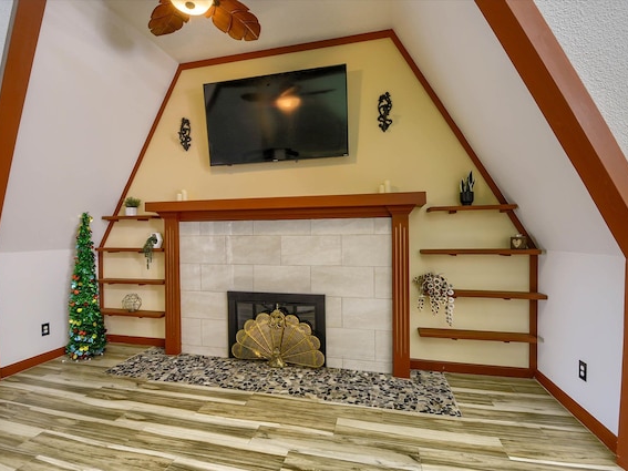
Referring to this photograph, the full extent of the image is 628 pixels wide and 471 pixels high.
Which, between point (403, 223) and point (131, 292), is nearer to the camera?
point (403, 223)

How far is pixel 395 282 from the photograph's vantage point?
2711 millimetres

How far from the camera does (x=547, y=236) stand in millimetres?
2429

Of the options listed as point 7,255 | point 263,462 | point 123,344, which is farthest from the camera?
point 123,344

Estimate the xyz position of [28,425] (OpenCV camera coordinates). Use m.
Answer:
(-2.01, 1.33, 2.03)

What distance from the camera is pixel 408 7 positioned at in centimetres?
232

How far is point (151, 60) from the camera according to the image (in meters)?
3.00

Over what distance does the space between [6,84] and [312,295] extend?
2829mm

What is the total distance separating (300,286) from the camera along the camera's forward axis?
2.98m

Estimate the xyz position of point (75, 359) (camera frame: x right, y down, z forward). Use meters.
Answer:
(-2.54, 1.32, 3.09)

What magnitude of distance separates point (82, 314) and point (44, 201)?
1.23 m

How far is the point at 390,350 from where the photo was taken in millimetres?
2782

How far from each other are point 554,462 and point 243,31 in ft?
10.9

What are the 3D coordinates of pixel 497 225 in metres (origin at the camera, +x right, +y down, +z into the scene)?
(1.68, -0.09, 2.78)

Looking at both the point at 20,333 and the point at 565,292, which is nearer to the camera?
the point at 565,292

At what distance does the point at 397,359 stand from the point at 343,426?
2.87 ft

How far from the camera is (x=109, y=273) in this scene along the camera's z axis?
364 centimetres

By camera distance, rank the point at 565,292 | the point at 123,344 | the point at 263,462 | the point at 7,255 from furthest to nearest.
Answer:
the point at 123,344 > the point at 7,255 > the point at 565,292 > the point at 263,462

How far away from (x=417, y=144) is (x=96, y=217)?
3.66m

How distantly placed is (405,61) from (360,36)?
514 mm

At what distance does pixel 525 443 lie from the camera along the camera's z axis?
1891 millimetres

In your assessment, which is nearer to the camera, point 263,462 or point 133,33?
point 263,462

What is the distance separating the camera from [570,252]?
2254 mm
